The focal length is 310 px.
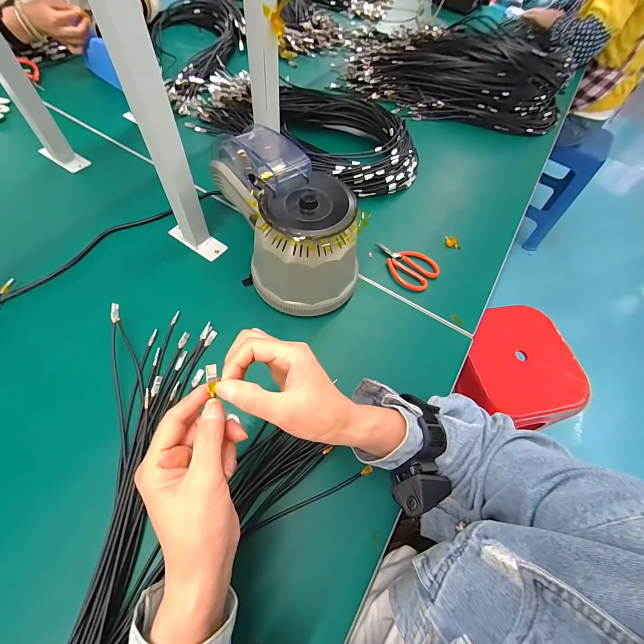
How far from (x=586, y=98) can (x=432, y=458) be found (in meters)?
1.588

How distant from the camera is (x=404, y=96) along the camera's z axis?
81.3 centimetres

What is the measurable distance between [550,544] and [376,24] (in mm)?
1494

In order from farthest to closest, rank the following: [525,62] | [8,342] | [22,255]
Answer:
[525,62] > [22,255] > [8,342]

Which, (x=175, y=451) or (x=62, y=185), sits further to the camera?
(x=62, y=185)

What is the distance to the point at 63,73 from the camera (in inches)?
29.38

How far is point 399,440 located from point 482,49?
934mm

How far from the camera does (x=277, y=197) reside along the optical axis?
386mm

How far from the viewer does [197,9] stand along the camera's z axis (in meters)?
0.929

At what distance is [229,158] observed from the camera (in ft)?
1.504

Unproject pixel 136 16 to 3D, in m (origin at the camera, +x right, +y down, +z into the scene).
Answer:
(-0.166, -0.273, 0.275)

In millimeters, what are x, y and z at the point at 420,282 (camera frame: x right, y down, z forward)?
(163, -64, 507)

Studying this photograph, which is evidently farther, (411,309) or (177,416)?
(411,309)

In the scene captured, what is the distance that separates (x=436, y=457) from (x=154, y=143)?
18.32 inches

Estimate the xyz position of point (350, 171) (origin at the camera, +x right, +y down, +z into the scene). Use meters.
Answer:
(0.052, -0.276, 0.567)

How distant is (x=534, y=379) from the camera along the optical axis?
2.595 feet

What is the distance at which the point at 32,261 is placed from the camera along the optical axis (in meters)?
0.484

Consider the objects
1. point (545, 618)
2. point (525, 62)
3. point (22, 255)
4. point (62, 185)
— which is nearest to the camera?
point (545, 618)

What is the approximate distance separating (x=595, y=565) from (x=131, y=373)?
1.503 feet

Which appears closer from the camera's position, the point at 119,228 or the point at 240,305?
the point at 240,305

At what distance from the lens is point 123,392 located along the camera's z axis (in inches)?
15.04

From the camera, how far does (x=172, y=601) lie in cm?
19.3

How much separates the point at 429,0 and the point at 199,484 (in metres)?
1.895
